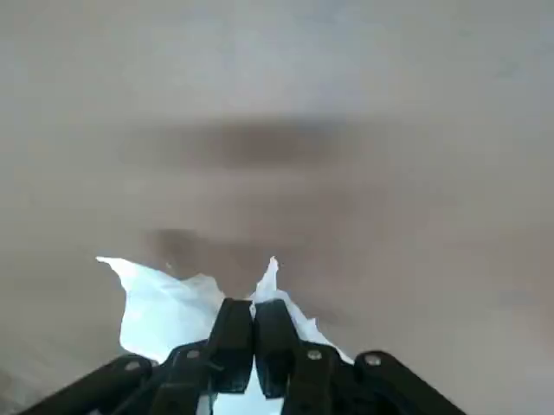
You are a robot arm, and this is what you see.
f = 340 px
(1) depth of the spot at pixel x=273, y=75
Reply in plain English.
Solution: Maybe 8 inches.
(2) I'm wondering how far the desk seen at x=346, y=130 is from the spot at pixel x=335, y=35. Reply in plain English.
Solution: That's roughly 2 inches.
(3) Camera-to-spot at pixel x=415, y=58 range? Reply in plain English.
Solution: The camera is 8 inches from the spot at pixel x=415, y=58.
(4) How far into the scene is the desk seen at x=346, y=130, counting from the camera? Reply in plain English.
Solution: 9 inches, roughly.
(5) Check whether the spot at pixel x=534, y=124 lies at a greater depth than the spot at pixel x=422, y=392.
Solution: Yep.
